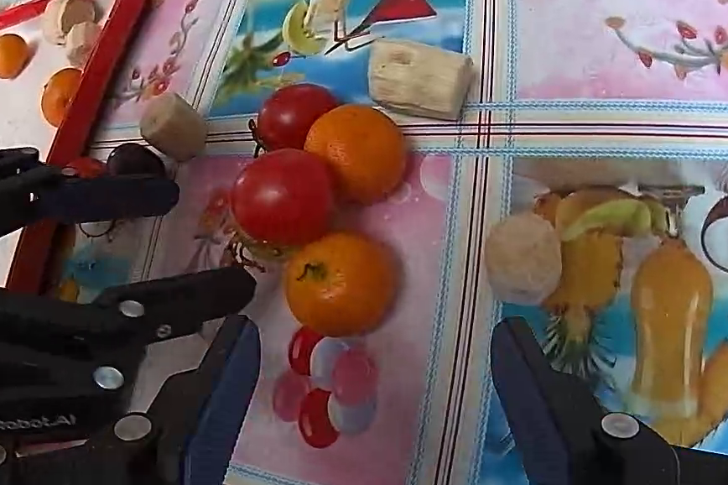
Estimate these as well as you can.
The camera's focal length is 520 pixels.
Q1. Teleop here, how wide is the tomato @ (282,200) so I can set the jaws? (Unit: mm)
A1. 33

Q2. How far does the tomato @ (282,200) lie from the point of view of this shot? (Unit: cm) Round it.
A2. 15

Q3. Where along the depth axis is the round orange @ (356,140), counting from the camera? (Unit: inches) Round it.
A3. 7

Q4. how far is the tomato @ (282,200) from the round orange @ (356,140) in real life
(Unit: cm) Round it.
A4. 4

